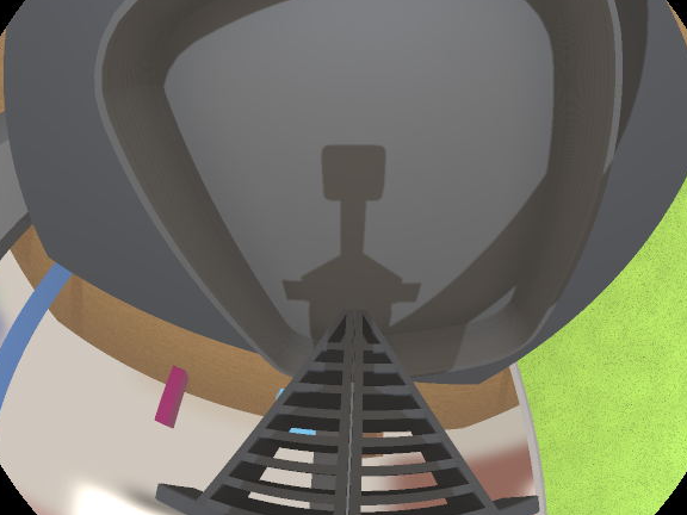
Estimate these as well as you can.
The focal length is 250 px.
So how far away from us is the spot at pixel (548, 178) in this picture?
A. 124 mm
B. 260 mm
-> A.
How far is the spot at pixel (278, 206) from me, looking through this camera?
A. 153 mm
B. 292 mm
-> A.
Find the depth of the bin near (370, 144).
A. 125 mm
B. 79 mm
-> A.
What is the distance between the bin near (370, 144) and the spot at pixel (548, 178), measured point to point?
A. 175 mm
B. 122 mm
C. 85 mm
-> B.
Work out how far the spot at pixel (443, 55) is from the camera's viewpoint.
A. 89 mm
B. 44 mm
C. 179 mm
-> A.
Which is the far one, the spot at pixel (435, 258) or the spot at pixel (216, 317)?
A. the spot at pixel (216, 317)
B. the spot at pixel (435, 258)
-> A.
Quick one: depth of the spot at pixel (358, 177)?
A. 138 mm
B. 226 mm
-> A.
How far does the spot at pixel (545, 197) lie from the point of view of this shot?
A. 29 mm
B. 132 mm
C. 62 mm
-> B.
